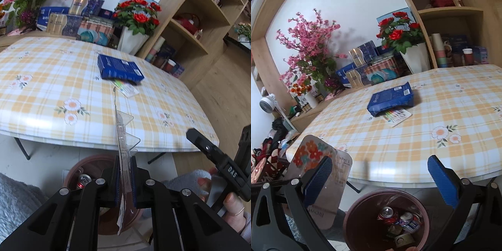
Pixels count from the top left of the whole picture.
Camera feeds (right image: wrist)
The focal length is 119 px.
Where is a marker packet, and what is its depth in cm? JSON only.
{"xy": [397, 116], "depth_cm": 34.6}
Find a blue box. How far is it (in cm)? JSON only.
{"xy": [391, 98], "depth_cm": 36.1}
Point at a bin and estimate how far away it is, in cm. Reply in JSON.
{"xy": [361, 200], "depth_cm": 32.5}
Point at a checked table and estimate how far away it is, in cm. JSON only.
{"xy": [457, 119], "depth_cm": 23.8}
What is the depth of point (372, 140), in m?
0.303
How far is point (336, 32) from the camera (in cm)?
85.9
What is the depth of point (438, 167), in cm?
8.8
